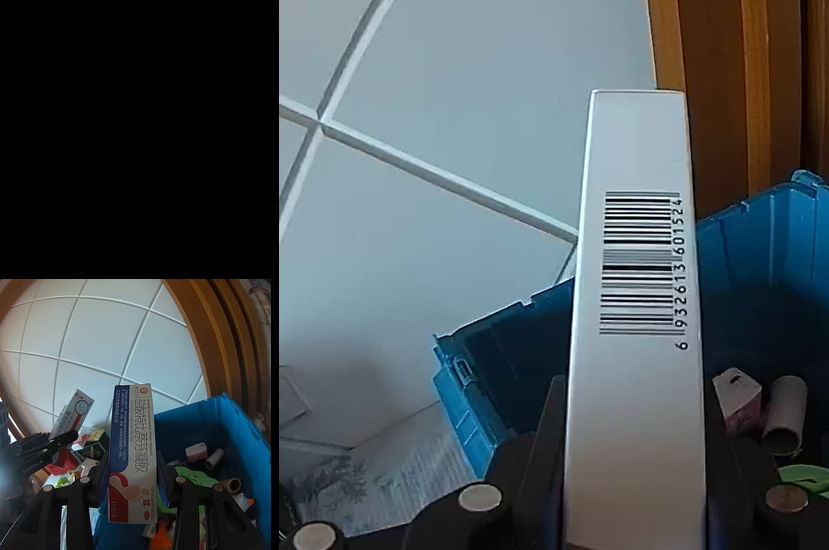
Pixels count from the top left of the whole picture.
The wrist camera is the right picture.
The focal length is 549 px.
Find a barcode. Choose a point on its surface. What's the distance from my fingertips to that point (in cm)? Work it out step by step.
Where the fingertips would meet: at (625, 398), depth ≈ 13.1 cm
Barcode: at (639, 262), depth ≈ 11.9 cm
Forward = object depth - fingertip depth = 11.9 - 13.1 = -1.2 cm
Right of the fingertips ≈ 0.3 cm
Down from the fingertips ≈ -3.3 cm
Total distance = √(forward² + right² + down²) = √((-1.2)² + 0.3² + (-3.3)²) = 3.5 cm
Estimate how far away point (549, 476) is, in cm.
8.9
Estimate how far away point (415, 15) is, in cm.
54.2
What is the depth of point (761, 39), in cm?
69.5
